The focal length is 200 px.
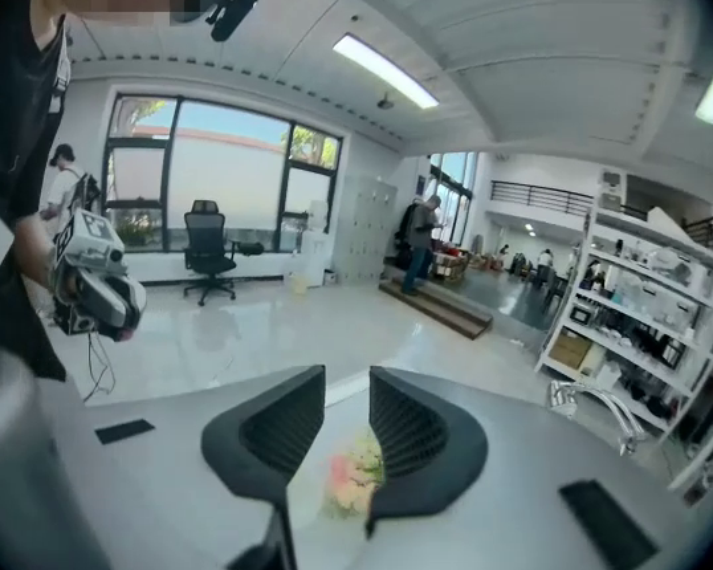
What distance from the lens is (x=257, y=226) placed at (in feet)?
9.29

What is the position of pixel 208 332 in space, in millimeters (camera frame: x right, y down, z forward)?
(-1310, 441, 1507)

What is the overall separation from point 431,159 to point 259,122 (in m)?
4.00

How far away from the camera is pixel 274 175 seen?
105.86 inches

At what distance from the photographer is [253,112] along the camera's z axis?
207.8 centimetres

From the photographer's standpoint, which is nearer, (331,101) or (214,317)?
(214,317)

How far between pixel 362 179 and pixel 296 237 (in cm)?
147.1

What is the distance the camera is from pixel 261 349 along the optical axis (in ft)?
5.00

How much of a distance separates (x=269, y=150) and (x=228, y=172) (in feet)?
2.34

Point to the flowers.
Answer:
(351, 473)

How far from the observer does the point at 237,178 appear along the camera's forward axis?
2393 millimetres

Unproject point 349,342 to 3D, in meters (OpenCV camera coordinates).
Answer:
(-0.068, 0.556, 1.887)

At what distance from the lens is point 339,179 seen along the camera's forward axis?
317.4 cm

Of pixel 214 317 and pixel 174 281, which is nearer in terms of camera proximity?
pixel 214 317

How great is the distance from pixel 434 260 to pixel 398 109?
2682 millimetres

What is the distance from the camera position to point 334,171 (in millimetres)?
3187

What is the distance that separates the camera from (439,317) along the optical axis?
265.3cm
